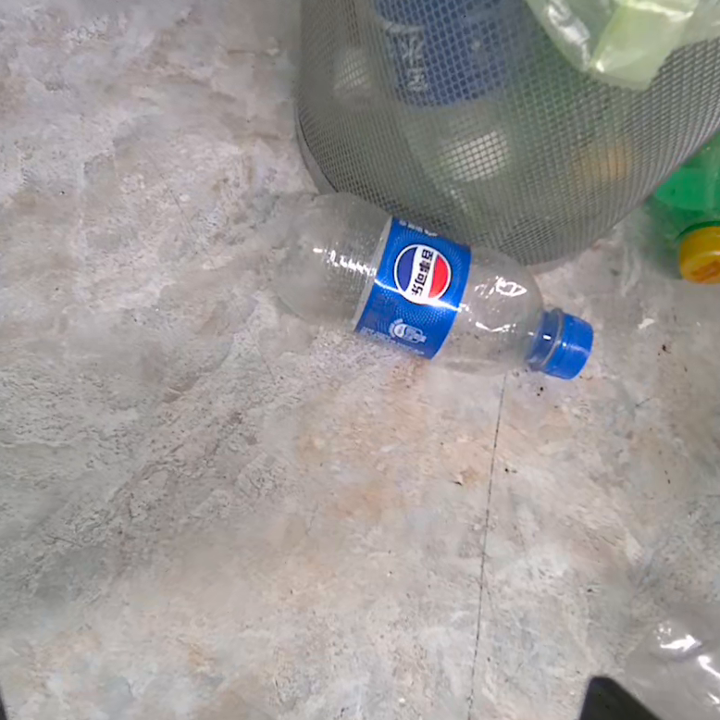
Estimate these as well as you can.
the Pepsi bottle at (382, 277) span: 15.5 centimetres
the green bottle at (715, 188) to the Pepsi bottle at (382, 277) straight line: 20.1 centimetres
the Pepsi bottle at (382, 277) distance to camera: 29.1 centimetres
